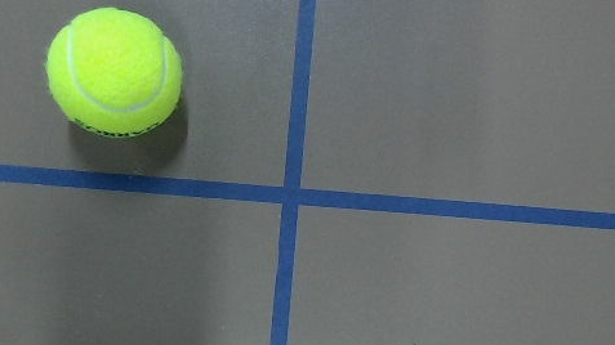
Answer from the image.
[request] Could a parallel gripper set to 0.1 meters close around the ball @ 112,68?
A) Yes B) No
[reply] A) Yes
